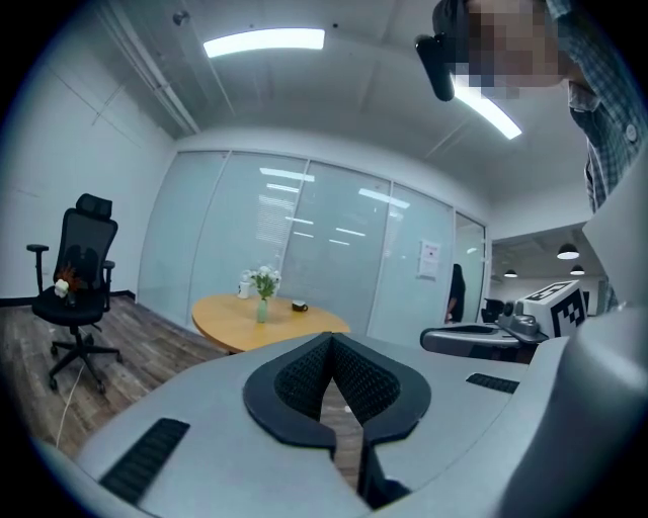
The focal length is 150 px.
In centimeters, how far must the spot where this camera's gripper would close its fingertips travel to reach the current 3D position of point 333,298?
153.2

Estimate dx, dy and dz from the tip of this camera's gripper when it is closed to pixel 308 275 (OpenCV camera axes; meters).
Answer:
(-0.211, 0.133, 1.467)

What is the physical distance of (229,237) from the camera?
1507 mm

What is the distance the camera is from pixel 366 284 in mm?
1639

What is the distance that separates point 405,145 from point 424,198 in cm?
86.3

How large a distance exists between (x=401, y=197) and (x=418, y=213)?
31.1 centimetres

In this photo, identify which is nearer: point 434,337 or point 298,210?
point 434,337

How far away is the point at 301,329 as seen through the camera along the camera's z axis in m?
0.778

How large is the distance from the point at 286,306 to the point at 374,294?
0.975m

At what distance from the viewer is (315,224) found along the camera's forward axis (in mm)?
1619

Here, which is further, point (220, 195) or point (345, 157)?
point (345, 157)

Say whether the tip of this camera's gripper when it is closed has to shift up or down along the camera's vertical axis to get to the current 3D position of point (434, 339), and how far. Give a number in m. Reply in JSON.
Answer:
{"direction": "down", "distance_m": 0.034}

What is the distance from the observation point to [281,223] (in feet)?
5.183

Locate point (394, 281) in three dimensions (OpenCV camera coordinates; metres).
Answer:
(0.772, 0.277, 1.680)

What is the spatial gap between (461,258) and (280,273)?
8.074 feet

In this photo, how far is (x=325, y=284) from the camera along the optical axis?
159.1 centimetres

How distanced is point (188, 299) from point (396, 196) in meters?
2.823

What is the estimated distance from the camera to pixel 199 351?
120.9 cm

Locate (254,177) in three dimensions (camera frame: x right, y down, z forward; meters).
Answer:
(-0.860, -0.949, 1.577)

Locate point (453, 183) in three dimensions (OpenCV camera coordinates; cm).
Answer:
(199.2, -118.6, 188.5)

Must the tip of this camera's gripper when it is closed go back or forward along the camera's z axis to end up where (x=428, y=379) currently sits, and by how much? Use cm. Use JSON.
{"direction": "back", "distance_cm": 5.9}

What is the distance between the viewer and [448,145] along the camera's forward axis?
170.5 cm

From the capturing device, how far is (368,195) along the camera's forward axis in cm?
170.7

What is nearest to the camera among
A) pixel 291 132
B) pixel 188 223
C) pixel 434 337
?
pixel 434 337

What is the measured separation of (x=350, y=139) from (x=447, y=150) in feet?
5.217

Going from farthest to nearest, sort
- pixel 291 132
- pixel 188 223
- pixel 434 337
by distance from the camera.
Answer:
pixel 291 132
pixel 188 223
pixel 434 337
